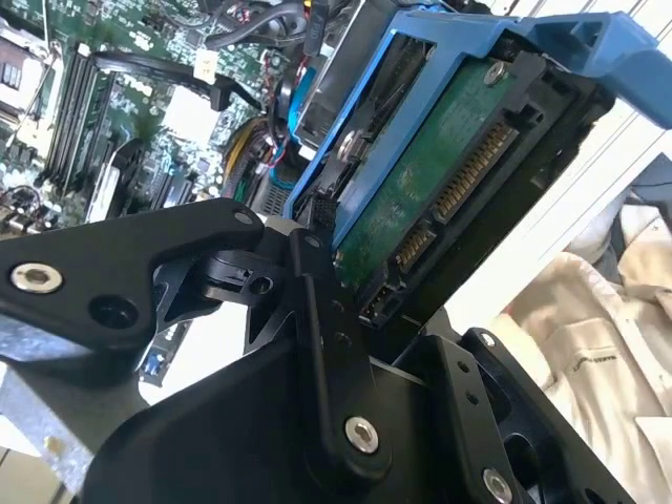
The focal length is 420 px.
The distance from the camera to the point at [473, 83] is 0.103 metres.
The scene depth at the point at [365, 116] is 0.167 metres.
Seen from the camera, the point at [461, 392] lies at a depth of 0.085 metres.
